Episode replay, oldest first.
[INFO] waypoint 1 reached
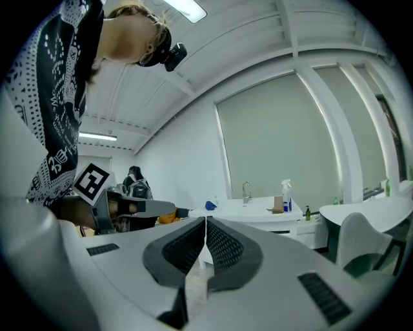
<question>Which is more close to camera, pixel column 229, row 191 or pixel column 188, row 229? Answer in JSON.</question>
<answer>{"estimate": "pixel column 188, row 229"}</answer>
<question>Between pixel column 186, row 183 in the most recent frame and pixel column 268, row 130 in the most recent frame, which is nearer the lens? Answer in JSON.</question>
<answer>{"estimate": "pixel column 268, row 130 in the most recent frame"}</answer>
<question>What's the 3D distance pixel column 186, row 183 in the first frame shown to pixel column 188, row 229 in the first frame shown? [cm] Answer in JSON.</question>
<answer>{"estimate_cm": 175}</answer>
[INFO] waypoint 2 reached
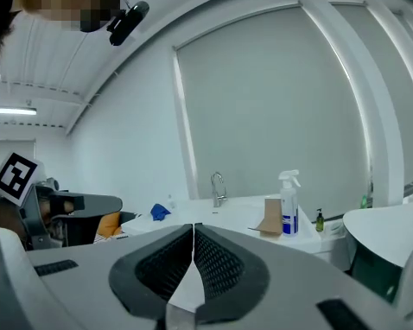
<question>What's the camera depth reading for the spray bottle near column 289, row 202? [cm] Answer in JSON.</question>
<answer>{"estimate_cm": 43}</answer>
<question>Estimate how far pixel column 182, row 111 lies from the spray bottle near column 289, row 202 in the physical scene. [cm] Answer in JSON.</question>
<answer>{"estimate_cm": 118}</answer>
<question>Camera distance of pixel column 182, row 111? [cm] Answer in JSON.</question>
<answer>{"estimate_cm": 123}</answer>
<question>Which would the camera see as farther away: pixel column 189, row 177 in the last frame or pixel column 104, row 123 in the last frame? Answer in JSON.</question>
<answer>{"estimate": "pixel column 104, row 123 in the last frame"}</answer>
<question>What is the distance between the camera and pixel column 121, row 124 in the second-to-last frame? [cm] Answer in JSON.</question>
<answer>{"estimate_cm": 211}</answer>
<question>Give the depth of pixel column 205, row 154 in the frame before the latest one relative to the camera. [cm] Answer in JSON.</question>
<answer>{"estimate_cm": 159}</answer>
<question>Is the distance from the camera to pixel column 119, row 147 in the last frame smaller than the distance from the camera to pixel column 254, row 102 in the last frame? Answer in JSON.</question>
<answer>{"estimate": false}</answer>
